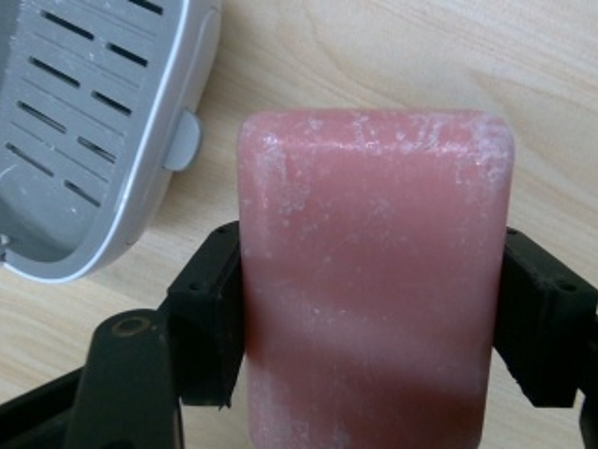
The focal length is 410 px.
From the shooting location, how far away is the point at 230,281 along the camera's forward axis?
0.258 ft

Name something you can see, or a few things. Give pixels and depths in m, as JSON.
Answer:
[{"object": "soap dish", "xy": [73, 131], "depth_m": 0.147}]

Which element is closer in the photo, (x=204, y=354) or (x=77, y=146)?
(x=204, y=354)

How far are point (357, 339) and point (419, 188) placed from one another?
3.1 cm

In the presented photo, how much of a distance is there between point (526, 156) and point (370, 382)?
126 mm

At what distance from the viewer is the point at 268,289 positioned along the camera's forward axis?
0.08 metres

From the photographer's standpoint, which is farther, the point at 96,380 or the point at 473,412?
the point at 473,412

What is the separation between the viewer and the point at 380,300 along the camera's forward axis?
7.6cm

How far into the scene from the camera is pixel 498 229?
7.1 centimetres

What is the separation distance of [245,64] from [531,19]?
0.11 meters

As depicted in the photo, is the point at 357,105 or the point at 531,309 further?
the point at 357,105

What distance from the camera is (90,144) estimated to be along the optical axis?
0.479ft

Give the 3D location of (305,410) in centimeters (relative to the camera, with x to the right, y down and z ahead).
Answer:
(0.2, 3.8, 8.3)

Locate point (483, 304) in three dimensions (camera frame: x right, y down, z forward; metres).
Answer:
(0.035, 0.015, 0.075)

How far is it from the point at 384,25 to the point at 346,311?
0.412ft

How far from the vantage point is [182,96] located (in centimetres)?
12.4

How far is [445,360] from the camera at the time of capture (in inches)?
3.02

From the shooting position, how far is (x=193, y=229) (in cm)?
18.4
